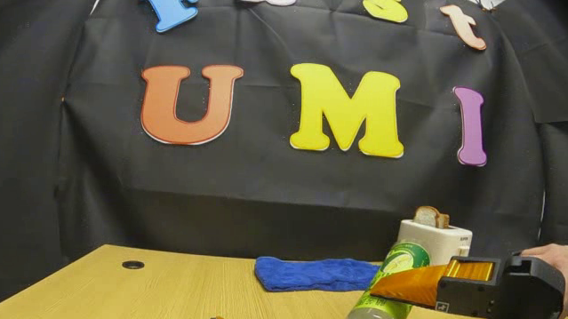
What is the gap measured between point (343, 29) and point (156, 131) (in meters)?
0.71

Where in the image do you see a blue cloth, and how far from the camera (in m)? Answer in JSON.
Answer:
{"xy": [317, 273], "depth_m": 0.570}

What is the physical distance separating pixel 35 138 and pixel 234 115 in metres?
0.59

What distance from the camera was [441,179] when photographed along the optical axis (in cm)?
76.4

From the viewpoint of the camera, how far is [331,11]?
0.85m

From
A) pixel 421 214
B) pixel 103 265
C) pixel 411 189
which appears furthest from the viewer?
pixel 411 189

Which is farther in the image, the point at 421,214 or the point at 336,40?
the point at 336,40

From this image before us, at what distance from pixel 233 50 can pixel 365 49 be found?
419 millimetres

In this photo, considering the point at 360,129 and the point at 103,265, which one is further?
the point at 360,129

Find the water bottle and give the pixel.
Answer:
(385, 307)

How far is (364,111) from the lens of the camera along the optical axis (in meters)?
0.79

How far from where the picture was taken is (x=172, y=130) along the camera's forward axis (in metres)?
0.74

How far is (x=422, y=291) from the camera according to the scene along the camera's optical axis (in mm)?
169

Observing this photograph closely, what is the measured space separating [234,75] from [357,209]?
0.54 meters

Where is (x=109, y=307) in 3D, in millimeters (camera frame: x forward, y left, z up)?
(302, 248, -248)

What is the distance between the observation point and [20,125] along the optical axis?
0.51 metres

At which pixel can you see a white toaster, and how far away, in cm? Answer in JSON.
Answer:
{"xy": [436, 236], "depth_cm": 56.6}

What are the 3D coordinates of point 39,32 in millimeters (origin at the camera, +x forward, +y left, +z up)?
(548, 694, 517)

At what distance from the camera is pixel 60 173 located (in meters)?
0.65

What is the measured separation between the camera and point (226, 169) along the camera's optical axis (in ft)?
2.39
